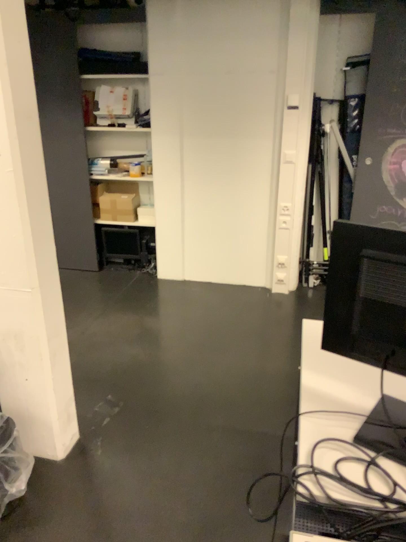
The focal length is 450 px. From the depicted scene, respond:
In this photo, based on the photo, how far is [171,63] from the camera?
3.33m

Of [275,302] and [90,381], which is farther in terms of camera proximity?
[275,302]

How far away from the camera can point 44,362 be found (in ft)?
5.91

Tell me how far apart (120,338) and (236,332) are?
0.79m

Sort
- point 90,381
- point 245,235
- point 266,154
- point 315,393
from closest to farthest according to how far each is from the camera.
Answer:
point 315,393
point 90,381
point 266,154
point 245,235

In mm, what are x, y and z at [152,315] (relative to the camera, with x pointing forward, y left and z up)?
(3299, 369, -372)

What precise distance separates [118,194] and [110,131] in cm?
55

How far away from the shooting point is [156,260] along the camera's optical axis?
3924 mm

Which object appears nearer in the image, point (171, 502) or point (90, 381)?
point (171, 502)

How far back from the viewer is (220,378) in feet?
8.36

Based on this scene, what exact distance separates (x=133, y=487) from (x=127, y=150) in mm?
2903

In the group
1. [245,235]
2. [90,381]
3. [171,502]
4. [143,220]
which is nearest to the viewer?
[171,502]

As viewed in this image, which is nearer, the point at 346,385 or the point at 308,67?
the point at 346,385

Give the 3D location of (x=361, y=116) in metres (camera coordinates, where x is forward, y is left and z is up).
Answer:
(3.25, -1.16, 1.08)

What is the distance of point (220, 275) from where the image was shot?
12.6 ft

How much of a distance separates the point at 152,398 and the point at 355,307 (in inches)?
62.3

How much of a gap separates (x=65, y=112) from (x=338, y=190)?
92.4 inches

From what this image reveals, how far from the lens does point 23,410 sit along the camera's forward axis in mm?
1900

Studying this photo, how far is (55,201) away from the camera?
12.9 ft

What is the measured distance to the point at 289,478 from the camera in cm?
149

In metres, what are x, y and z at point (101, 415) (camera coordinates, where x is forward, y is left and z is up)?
(2.25, 0.51, -0.75)

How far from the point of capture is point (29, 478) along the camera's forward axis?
1.88 meters

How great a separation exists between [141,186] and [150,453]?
2564mm
